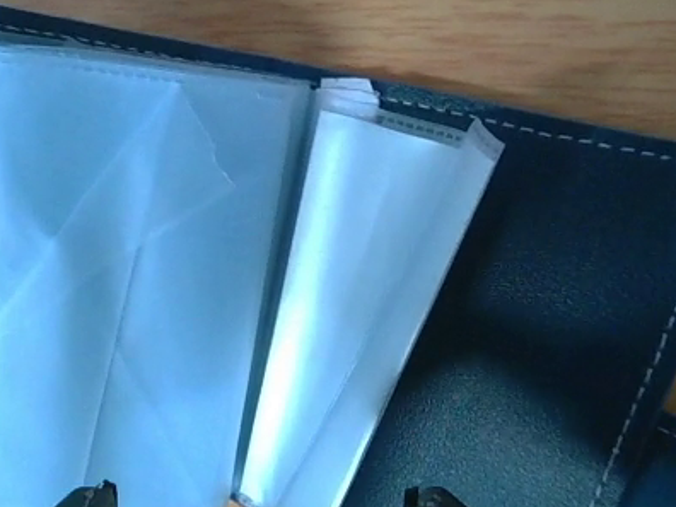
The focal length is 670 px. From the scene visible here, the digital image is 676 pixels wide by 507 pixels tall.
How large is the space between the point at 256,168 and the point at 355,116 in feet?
0.065

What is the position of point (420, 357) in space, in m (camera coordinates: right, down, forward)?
(0.015, 0.020, 0.128)

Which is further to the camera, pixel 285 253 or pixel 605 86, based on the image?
pixel 285 253

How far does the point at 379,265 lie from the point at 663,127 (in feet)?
0.160

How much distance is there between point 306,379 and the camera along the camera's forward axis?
133 millimetres

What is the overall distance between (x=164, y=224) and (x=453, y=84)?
5.6cm

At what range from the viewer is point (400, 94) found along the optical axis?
124 millimetres

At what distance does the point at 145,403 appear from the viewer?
0.122 m

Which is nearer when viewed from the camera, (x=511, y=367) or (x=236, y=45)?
(x=511, y=367)

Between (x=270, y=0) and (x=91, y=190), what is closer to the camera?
(x=91, y=190)

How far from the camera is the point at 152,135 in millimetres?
107

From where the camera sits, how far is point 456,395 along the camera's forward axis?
12.6 cm

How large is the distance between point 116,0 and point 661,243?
0.125 metres

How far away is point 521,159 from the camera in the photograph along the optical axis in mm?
115

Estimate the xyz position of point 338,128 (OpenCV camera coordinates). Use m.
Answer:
(0.000, -0.022, 0.122)

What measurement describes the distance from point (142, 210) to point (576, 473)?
8.6cm

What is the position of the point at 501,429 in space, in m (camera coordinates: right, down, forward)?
(0.029, 0.031, 0.122)

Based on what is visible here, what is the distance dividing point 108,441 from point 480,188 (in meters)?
0.080

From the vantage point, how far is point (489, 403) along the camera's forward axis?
0.403 feet

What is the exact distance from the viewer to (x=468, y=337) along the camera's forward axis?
0.403ft

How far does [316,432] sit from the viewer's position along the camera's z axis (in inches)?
5.22
